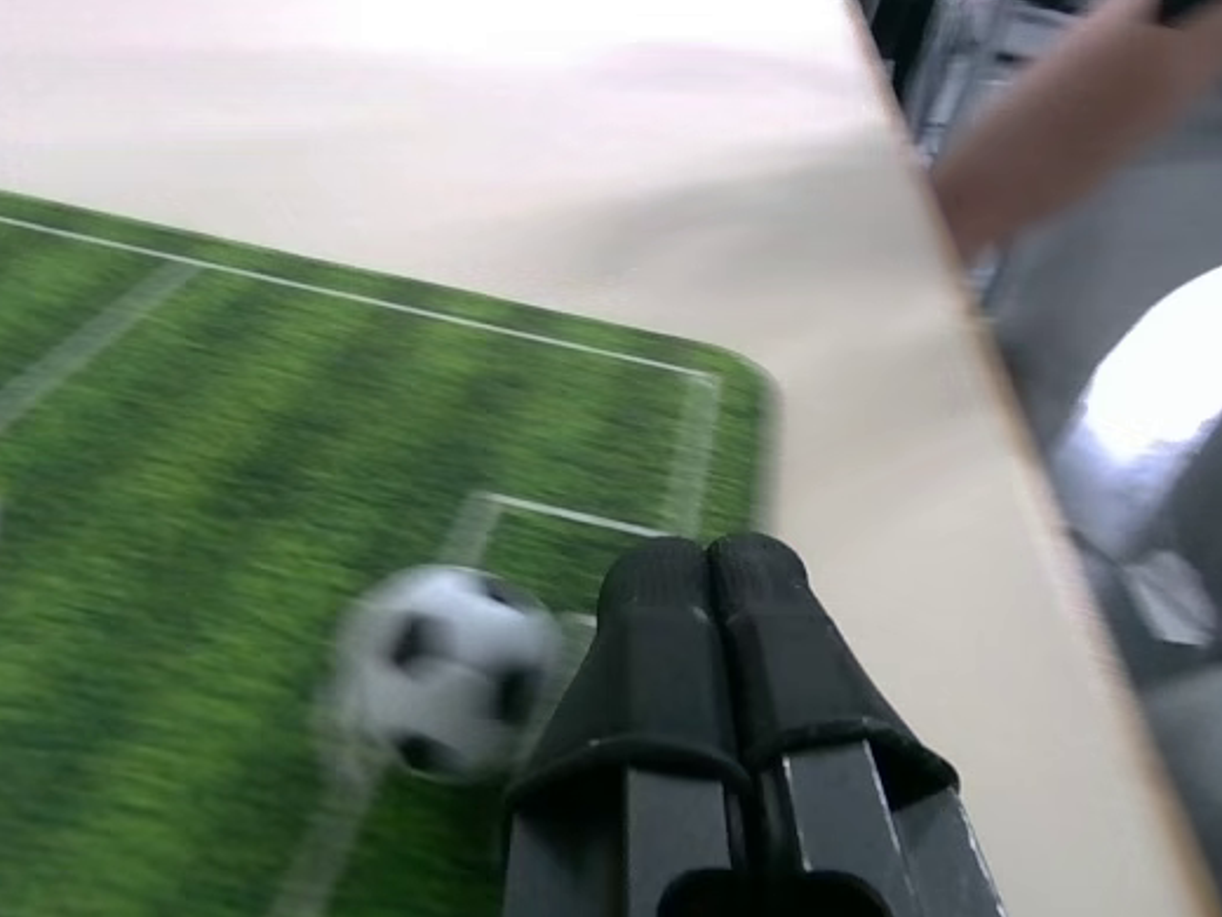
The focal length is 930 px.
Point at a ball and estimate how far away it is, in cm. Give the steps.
Pixel: (445, 668)
Edges: (391, 757), (494, 577)
Size in the image = sqrt((494 - 391)^2 + (757 - 577)^2) = 207 px
True size ≈ 2.3 cm
Distance = focal length * true size / size in the image = 930 * 2.3 / 207 = 10.3 cm
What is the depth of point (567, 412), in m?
0.162
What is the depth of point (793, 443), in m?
0.165
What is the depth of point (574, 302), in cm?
19.5
